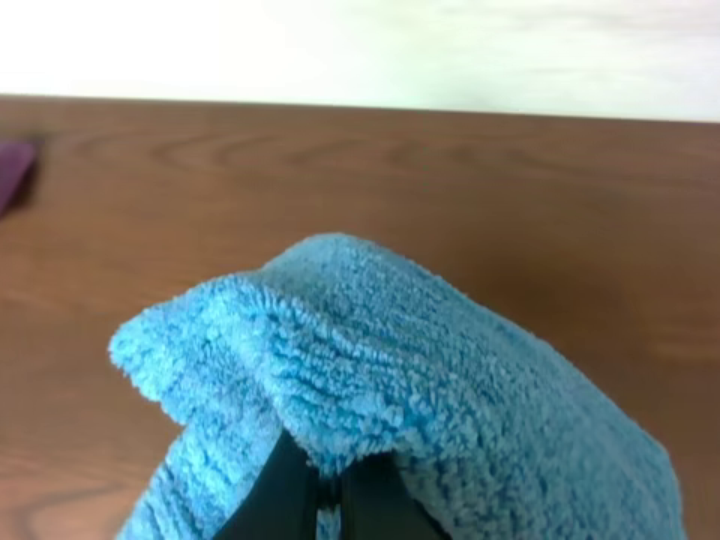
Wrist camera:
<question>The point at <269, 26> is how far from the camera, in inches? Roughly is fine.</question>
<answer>The point at <269, 26> sits about 25 inches away.</answer>
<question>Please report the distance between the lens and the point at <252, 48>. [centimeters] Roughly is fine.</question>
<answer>Maybe 65 centimeters.</answer>
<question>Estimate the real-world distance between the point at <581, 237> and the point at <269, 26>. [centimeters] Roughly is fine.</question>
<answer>~48 centimeters</answer>
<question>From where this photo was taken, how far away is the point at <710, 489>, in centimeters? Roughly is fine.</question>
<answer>Roughly 48 centimeters.</answer>
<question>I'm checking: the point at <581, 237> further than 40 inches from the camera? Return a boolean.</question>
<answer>false</answer>
